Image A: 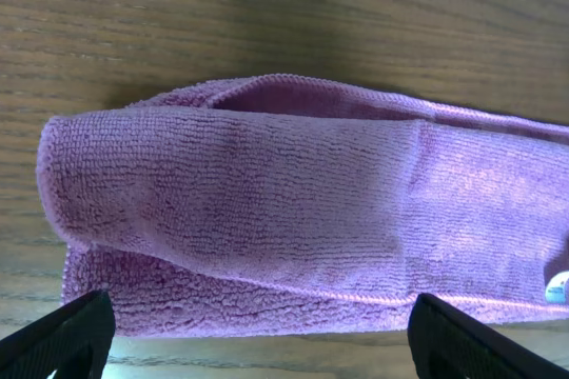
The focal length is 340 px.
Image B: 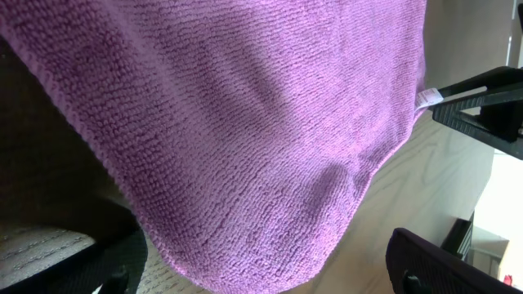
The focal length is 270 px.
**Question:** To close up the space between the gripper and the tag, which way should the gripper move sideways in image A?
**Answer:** right

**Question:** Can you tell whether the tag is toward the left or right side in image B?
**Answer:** right

